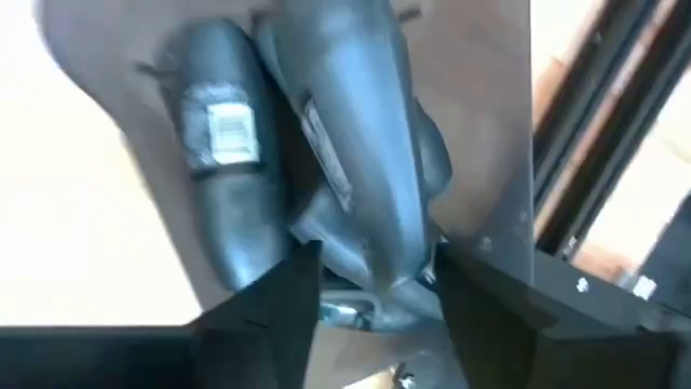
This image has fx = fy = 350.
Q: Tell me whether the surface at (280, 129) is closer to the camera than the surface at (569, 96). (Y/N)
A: Y.
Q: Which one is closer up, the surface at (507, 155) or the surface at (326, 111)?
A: The surface at (326, 111).
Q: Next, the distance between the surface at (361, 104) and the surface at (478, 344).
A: 6.3 cm.
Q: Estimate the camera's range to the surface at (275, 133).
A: 13.7 cm.
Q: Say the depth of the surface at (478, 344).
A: 7.7 cm.
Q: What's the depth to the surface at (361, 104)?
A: 9.0 cm.
